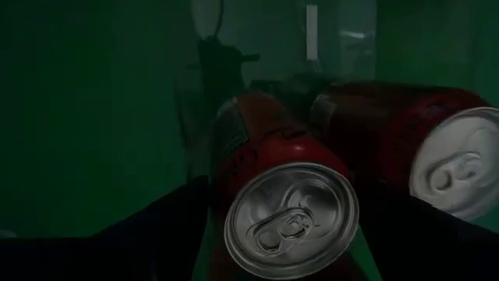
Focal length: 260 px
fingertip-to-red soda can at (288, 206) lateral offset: Right: 4 mm
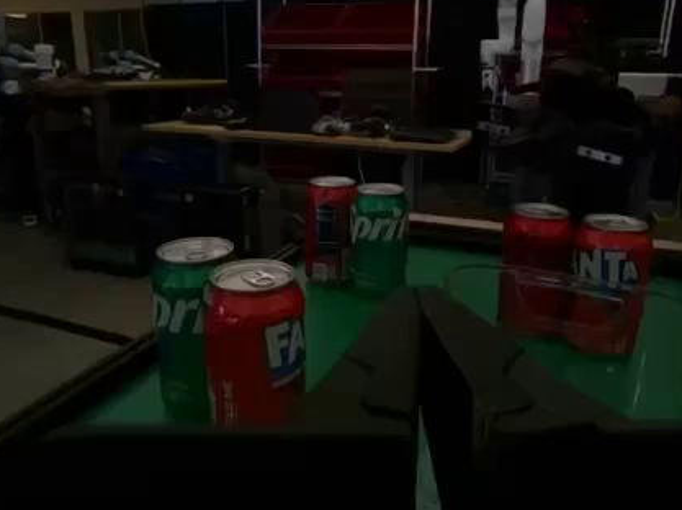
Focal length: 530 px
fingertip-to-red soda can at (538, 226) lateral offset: Right: 152 mm
